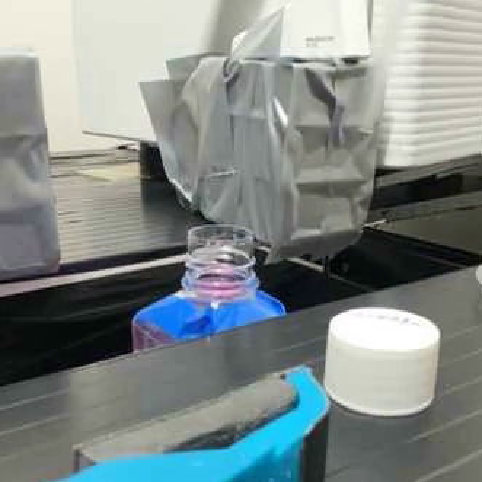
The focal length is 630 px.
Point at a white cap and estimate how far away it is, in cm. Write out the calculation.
Pixel: (385, 364)
Endpoints: (325, 357), (438, 367)
Size in pixels = sqrt((438 - 325)**2 + (367 - 357)**2) = 113 px
Physical size ~ 3.8 cm
Distance = focal length * physical size / size in pixels = 630 * 3.8 / 113 = 21.2 cm
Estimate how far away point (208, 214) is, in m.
0.466
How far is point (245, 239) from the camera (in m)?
0.318
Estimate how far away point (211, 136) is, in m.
0.447
